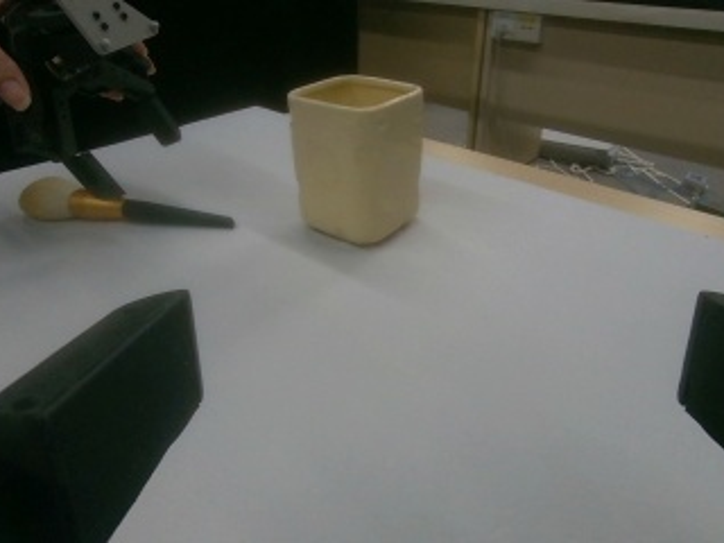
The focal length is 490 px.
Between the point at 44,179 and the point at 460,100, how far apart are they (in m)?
1.491

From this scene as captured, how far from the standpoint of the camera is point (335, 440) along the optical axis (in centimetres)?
23.7

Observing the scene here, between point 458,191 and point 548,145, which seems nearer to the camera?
point 458,191

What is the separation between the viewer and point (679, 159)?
1406 mm

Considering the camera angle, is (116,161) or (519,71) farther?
(519,71)

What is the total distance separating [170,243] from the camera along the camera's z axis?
39.8cm

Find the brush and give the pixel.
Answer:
(118,204)

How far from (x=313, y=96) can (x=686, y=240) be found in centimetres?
32.0

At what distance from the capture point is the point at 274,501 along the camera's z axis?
21.2cm

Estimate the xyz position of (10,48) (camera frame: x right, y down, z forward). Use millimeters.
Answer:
(-236, -150, 344)

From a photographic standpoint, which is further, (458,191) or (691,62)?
(691,62)

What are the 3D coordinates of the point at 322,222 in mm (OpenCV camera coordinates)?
(-31, -38, 391)

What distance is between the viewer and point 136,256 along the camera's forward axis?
38.2 cm

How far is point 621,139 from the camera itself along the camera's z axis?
147.1 centimetres

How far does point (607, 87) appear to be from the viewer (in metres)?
1.418

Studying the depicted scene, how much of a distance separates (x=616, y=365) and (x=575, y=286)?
0.078 meters

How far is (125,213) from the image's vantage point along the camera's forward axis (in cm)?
42.0

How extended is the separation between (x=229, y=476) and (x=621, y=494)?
6.82 inches

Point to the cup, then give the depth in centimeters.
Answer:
(358, 154), 33.8 centimeters
